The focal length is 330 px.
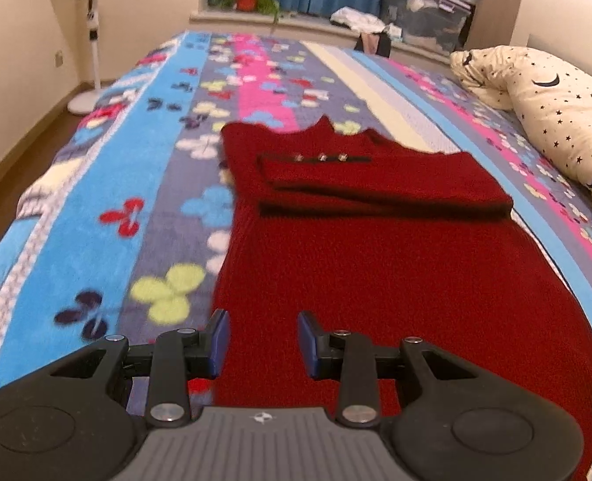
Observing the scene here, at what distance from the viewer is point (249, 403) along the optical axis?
21.2 centimetres

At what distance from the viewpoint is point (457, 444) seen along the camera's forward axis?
48mm

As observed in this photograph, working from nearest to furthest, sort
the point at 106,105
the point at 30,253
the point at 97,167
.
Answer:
the point at 30,253, the point at 97,167, the point at 106,105

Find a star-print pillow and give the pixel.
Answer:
(569,120)

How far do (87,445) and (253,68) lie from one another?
969 mm

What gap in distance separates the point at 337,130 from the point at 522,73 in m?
1.105

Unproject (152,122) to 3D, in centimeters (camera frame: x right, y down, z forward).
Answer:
(-24.7, -20.7, 50.4)

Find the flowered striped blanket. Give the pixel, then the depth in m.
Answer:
(108, 207), 0.330 m

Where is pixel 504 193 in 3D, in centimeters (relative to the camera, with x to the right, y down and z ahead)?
(34.5, -7.5, 45.7)

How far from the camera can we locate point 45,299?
0.229 m

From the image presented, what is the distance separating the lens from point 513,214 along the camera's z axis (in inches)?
20.66

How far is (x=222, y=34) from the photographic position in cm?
121.8

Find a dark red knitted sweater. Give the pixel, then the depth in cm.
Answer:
(385,261), 34.5 cm

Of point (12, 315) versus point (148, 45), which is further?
point (148, 45)

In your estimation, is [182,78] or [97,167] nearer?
[97,167]

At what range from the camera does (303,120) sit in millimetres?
621

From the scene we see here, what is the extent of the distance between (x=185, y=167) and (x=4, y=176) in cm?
130.7

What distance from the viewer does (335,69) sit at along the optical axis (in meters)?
1.004

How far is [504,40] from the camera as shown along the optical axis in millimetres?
1735

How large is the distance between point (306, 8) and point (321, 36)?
0.603 m
